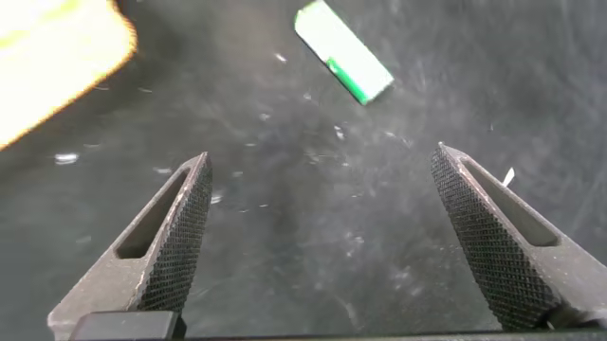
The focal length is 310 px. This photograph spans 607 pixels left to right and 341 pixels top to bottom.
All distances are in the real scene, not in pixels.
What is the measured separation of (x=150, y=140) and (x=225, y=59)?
0.081 metres

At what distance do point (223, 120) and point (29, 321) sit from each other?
15.6 cm

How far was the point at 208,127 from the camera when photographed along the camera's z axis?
0.211 metres

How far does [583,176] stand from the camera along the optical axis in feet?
0.869

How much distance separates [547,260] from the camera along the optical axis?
0.235ft

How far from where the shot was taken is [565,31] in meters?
0.314

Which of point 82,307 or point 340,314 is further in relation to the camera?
point 340,314

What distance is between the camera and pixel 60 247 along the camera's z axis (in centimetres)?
17.4

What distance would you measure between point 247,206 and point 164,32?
5.62 inches

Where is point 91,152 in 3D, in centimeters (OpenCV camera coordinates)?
(-12.9, -1.0, 19.1)

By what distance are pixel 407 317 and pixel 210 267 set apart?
0.132 m

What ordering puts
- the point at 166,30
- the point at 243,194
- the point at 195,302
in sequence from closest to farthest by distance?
the point at 195,302
the point at 243,194
the point at 166,30

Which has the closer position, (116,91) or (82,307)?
(82,307)

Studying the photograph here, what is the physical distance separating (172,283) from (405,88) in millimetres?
234

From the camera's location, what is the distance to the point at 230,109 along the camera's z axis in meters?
0.218

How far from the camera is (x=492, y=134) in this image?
260 millimetres

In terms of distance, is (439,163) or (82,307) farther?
(439,163)

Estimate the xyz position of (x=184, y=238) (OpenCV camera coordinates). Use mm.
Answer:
(-34, 21, 92)

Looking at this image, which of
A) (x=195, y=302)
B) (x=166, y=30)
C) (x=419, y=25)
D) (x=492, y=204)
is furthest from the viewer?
(x=419, y=25)

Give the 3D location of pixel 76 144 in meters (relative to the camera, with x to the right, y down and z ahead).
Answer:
(-0.139, -0.016, 0.190)

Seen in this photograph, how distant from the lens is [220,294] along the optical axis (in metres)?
0.184

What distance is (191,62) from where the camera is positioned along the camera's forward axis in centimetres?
22.2

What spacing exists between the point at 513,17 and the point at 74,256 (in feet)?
1.382
